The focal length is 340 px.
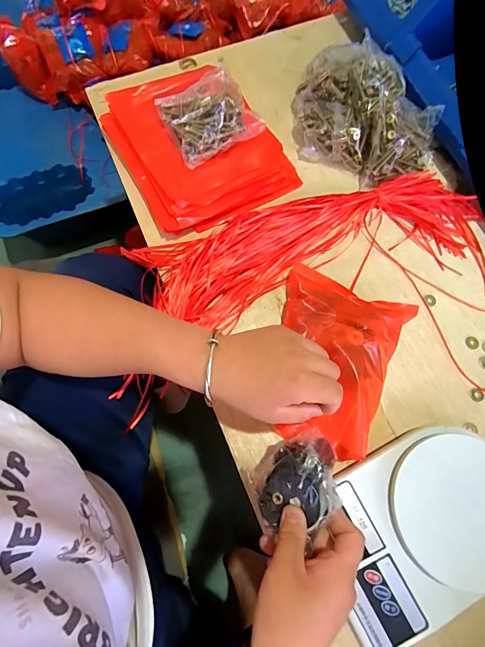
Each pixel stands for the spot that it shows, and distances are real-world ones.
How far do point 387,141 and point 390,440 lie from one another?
0.367 m

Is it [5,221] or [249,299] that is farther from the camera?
[5,221]

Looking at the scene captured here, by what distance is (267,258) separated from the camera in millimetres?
430

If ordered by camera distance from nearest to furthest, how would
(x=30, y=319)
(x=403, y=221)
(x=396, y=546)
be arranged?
(x=30, y=319), (x=396, y=546), (x=403, y=221)

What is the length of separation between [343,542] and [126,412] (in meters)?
0.270

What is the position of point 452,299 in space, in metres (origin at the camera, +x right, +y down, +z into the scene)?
(0.264, -0.031, 0.429)

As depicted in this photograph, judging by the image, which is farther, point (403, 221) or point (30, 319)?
point (403, 221)

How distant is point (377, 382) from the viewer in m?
0.351

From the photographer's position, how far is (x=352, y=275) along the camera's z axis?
435 millimetres

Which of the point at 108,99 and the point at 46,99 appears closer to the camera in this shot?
the point at 108,99

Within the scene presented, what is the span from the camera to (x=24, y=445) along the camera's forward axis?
0.850 feet

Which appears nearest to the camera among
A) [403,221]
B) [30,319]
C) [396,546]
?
[30,319]

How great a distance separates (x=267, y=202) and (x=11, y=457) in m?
0.397

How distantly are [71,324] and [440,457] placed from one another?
1.232 feet

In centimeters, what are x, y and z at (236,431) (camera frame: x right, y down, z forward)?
(-0.7, 12.0, 37.7)

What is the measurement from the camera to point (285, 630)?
24.0 cm

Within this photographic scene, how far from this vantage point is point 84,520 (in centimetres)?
26.4

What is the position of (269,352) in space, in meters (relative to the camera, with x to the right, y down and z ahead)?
(0.022, 0.024, 0.280)

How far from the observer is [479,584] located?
1.021 ft

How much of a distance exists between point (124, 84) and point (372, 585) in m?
0.695

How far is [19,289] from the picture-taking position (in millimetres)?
300

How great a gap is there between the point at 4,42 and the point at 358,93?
80.3cm

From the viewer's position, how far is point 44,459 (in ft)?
0.869
